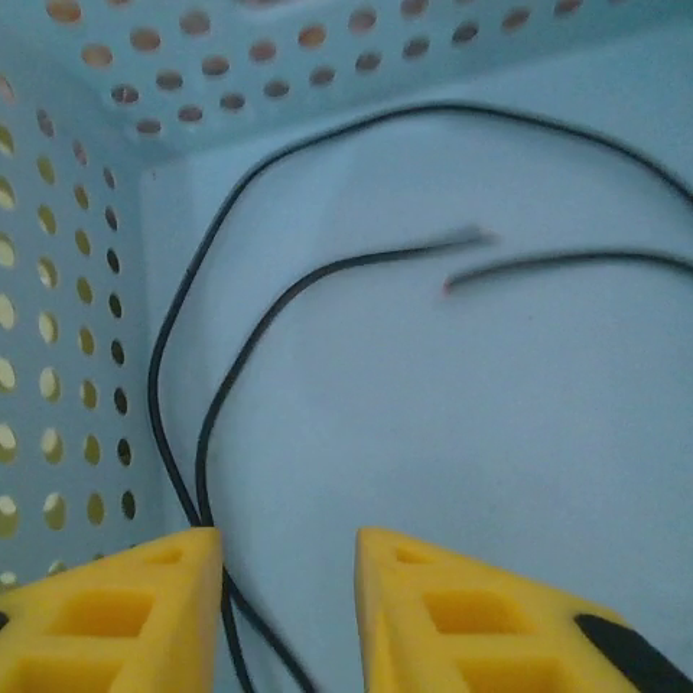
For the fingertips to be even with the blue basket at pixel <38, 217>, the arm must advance 3 inches.
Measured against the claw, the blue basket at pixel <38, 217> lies left.
